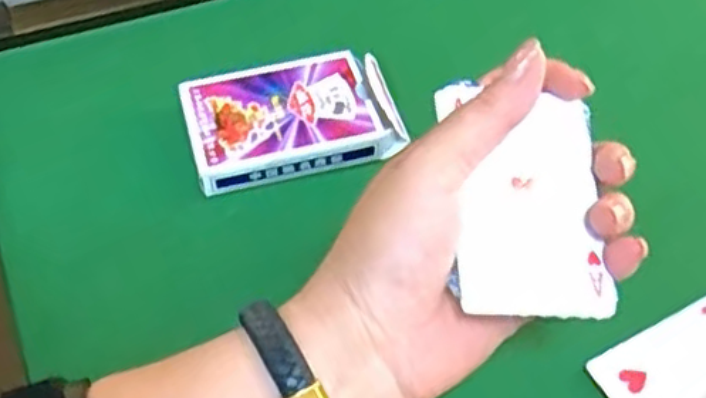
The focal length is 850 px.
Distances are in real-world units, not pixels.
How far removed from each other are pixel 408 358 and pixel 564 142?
105mm

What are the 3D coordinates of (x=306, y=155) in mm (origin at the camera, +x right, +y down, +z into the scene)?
(-22, -21, 404)

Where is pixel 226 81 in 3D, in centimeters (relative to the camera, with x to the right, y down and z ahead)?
(-6.3, -5.9, 42.5)

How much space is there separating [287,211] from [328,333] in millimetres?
133

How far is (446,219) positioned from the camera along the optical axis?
0.950 feet

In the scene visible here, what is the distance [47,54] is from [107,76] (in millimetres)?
34

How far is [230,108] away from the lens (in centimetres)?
41.6

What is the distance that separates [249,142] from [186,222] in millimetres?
48

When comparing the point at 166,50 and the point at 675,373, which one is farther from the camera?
the point at 166,50

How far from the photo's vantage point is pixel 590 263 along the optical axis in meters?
0.31

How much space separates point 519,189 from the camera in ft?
1.04

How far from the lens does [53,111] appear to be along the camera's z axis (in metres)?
0.44

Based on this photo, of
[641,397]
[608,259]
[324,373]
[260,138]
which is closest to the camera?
[324,373]

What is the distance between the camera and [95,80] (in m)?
0.45

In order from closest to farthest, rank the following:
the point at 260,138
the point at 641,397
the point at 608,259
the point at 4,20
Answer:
1. the point at 608,259
2. the point at 641,397
3. the point at 260,138
4. the point at 4,20

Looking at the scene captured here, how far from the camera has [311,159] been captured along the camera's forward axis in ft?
1.34

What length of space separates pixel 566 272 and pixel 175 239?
0.19m

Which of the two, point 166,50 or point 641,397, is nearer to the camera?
point 641,397

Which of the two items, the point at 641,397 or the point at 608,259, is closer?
the point at 608,259

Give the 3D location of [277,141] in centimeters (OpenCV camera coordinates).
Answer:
(-3.6, -2.7, 40.5)

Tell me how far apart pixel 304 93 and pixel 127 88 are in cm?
9.9

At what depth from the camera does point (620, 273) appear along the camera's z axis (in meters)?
0.31

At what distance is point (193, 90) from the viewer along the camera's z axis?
42.0 centimetres
